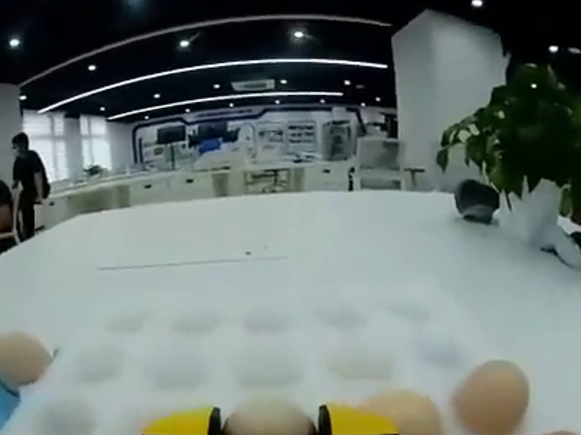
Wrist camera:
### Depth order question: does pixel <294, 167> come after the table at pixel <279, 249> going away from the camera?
yes

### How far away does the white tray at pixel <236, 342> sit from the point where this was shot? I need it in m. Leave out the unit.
0.20

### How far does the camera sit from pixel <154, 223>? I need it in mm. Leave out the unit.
664

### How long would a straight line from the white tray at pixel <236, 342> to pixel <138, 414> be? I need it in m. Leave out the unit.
0.09

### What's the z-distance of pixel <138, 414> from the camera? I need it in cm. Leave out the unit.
12

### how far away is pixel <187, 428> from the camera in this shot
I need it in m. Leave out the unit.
0.07

